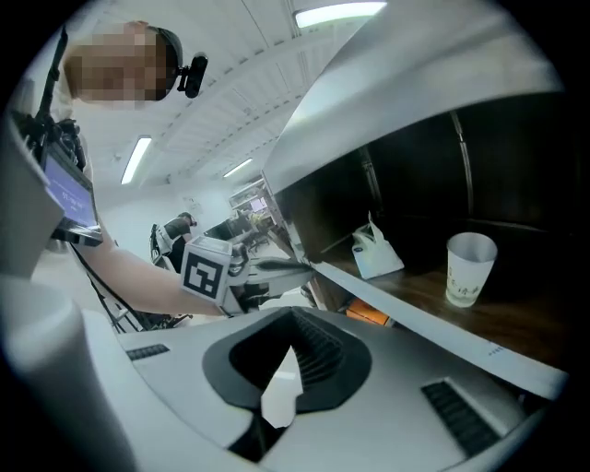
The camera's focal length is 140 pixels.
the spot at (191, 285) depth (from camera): 15.2 cm
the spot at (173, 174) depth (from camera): 317.2 cm
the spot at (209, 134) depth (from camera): 242.8 cm
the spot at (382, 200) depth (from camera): 49.4 cm
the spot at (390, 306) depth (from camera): 18.6 cm
